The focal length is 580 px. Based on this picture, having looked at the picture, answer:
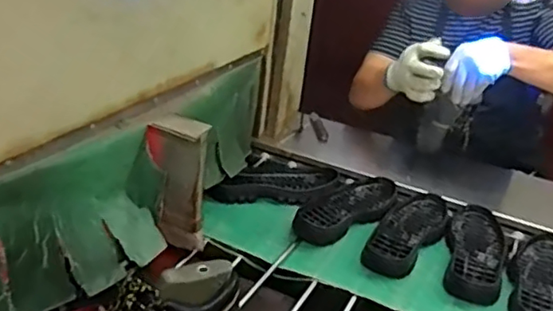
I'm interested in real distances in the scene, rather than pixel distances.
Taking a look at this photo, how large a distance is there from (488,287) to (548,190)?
0.626 m

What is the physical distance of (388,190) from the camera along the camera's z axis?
1.217 metres

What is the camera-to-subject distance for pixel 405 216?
1158mm

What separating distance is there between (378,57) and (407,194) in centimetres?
41.3

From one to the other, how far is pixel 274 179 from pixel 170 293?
1.631ft

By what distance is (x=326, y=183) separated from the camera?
1.227 m

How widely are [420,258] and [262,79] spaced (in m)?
0.508

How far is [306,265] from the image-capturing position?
100.7cm

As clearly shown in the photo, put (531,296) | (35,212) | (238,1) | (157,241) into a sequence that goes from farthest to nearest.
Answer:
(238,1) > (531,296) > (157,241) > (35,212)

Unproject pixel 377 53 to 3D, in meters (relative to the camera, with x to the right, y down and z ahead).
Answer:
(0.251, -0.254, 1.468)

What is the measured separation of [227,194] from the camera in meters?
1.133

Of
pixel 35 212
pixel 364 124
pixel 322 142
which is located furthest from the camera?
pixel 364 124

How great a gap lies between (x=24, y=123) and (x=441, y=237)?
2.541 ft

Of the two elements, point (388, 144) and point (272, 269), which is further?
point (388, 144)

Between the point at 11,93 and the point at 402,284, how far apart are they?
675mm

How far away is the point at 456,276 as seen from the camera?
0.985 m

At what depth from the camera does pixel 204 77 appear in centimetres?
105.4

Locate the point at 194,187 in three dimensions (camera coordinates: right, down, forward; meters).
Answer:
(-0.134, 0.052, 0.938)

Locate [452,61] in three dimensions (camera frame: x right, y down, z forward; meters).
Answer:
(0.350, -0.186, 1.176)

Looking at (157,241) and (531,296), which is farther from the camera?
(531,296)

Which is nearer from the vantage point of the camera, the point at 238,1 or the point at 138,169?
the point at 138,169

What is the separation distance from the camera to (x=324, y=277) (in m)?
0.985

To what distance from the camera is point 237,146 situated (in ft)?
3.894
